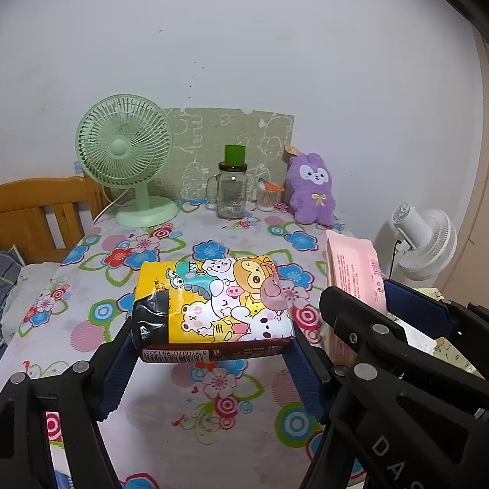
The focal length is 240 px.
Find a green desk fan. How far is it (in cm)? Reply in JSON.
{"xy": [123, 138], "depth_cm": 39.9}
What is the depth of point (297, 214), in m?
0.597
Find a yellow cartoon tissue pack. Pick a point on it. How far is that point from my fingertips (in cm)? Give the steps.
Where the fingertips would meet: pixel (210, 321), depth ≈ 13.1 cm
Yellow cartoon tissue pack: pixel (211, 310), depth ≈ 10.5 cm
Forward = object depth - fingertip depth = 10.5 - 13.1 = -2.6 cm
Right of the fingertips ≈ 0.0 cm
Down from the fingertips ≈ -1.2 cm
Straight-line distance = √(forward² + right² + down²) = √((-2.6)² + 0.0² + (-1.2)²) = 2.9 cm
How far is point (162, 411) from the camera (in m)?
0.222
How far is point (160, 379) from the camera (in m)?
0.255
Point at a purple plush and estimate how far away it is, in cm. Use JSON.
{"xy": [308, 179], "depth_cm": 57.4}
